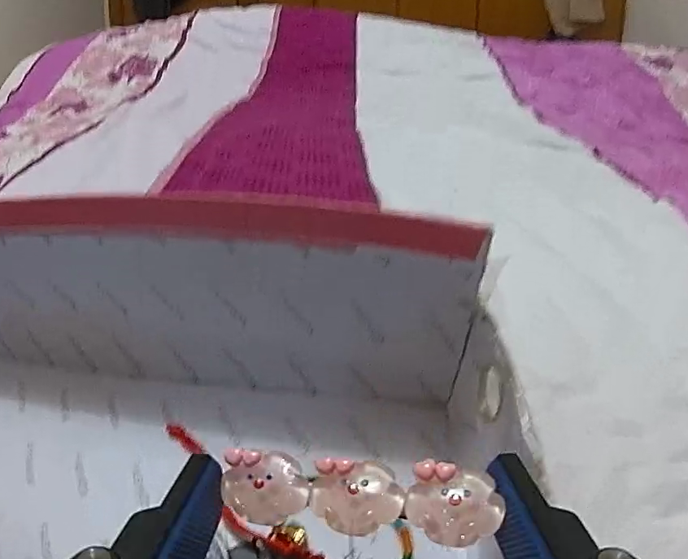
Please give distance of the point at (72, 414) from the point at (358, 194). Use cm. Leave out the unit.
26.3
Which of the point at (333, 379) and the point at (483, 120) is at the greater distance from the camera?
point at (483, 120)
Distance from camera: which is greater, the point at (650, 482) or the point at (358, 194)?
point at (358, 194)
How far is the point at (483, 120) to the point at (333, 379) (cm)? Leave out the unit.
52.8
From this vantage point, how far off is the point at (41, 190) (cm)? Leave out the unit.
40.3
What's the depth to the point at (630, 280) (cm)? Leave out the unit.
26.9
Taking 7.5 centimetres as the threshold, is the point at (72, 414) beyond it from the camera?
Yes.
